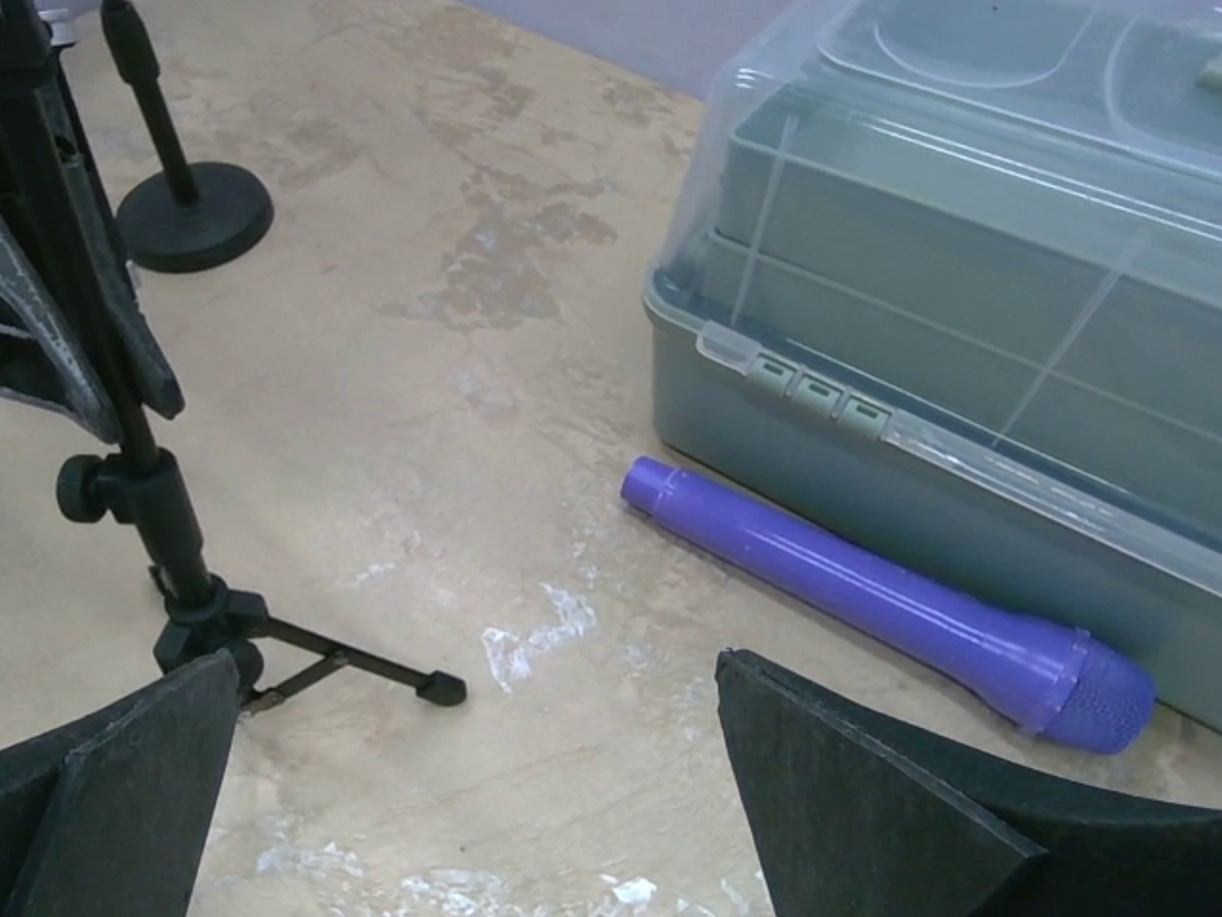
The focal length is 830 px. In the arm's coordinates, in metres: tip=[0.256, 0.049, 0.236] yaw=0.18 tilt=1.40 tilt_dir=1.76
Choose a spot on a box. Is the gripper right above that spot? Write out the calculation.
Box: at (965, 285)
Where the gripper would land: (503, 915)
Error right in the picture ≈ 0.167 m
Error up in the picture ≈ 0.161 m
Picture right, in the arm's axes = (cos(yaw), sin(yaw)) = (cos(0.18), sin(0.18)) = (0.984, 0.179)
Picture up, in the arm's axes = (-sin(yaw), cos(yaw)) = (-0.179, 0.984)
Move = error right × picture right + error up × picture up = 0.167 × (0.984, 0.179) + 0.161 × (-0.179, 0.984) = (0.136, 0.188) m
New position = tip + move = (0.256, 0.049) + (0.136, 0.188) = (0.392, 0.237) m
Length of the move = √(0.136² + 0.188²) = 0.232 m
Lined up (within 0.02 m)? 0.232 ≥ 0.02, so no
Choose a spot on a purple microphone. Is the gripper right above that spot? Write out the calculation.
Purple microphone: at (1037, 669)
Where the gripper would land: (503, 915)
Error right in the picture ≈ 0.218 m
Error up in the picture ≈ 0.075 m
Picture right, in the arm's axes = (cos(yaw), sin(yaw)) = (cos(0.18), sin(0.18)) = (0.984, 0.179)
Picture up, in the arm's axes = (-sin(yaw), cos(yaw)) = (-0.179, 0.984)
Move = error right × picture right + error up × picture up = 0.218 × (0.984, 0.179) + 0.075 × (-0.179, 0.984) = (0.201, 0.113) m
New position = tip + move = (0.256, 0.049) + (0.201, 0.113) = (0.457, 0.162) m
Length of the move = √(0.201² + 0.113²) = 0.231 m
Lined up (within 0.02 m)? 0.231 ≥ 0.02, so no
